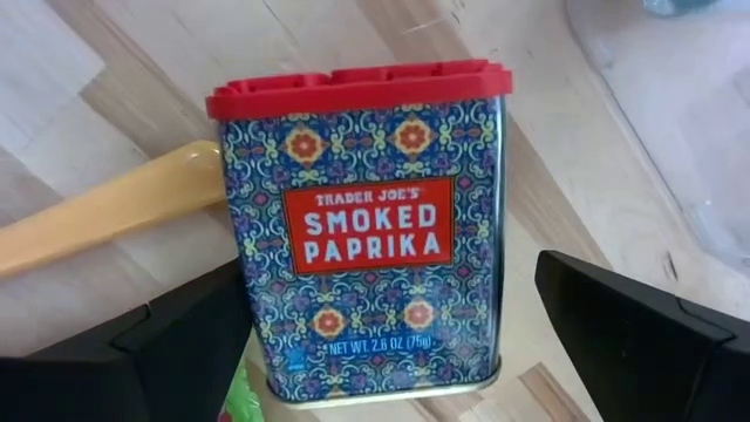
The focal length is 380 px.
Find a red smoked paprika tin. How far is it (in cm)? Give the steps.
Position in the image: (363, 147)
Edges: (239, 246), (501, 221)
Apparent size = sqrt((501 - 239)**2 + (246 - 221)**2) = 263 px
Physical size ~ 5.7 cm
Depth = focal length * physical size / apparent size = 380 * 5.7 / 263 = 8.2 cm
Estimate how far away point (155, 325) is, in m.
0.068
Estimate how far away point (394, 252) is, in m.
0.084
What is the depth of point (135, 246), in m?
0.129
